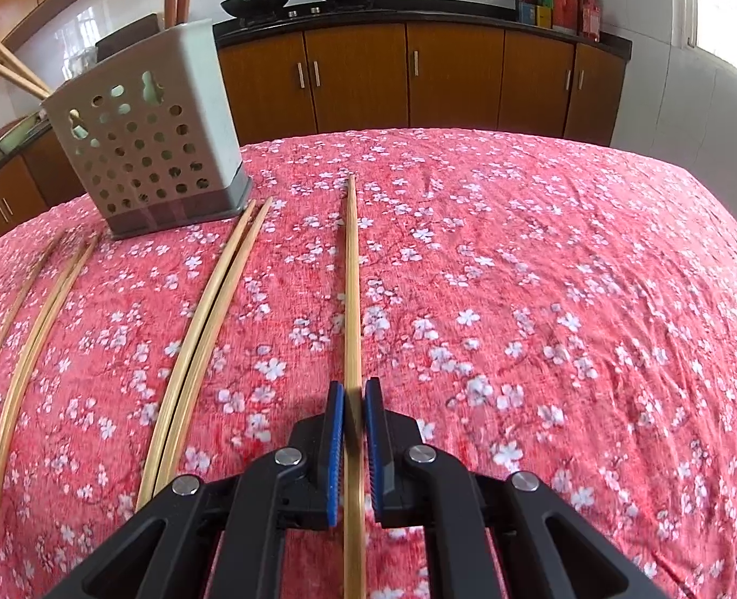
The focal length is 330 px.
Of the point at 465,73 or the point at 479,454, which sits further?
the point at 465,73

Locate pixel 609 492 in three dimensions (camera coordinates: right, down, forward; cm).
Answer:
(9.9, 7.7, 9.1)

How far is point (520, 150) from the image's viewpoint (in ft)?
0.949

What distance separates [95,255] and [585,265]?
0.375m

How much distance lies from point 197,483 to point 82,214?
38.9 cm

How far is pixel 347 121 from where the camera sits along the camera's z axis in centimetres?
123.0

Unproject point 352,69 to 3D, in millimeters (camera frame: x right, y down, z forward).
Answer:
(-52, -883, 1057)

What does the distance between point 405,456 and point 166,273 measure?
18.9 centimetres

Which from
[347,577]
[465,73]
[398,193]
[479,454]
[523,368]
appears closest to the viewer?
[347,577]

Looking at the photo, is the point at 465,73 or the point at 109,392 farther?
the point at 465,73

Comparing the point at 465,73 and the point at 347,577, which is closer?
the point at 347,577

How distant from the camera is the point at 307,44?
37.51 inches

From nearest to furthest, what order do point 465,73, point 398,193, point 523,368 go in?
point 523,368, point 398,193, point 465,73

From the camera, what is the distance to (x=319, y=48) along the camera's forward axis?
0.973 meters

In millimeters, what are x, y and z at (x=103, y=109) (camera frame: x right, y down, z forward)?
(-171, -127, 138)

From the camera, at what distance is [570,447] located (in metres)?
0.107

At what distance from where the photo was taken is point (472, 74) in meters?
1.099

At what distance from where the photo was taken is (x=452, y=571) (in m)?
0.041

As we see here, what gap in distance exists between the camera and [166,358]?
0.477ft

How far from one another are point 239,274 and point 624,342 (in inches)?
8.52

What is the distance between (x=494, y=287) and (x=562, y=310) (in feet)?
0.130

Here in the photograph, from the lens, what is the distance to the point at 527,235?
19.7 centimetres

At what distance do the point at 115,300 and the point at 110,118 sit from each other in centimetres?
12.5
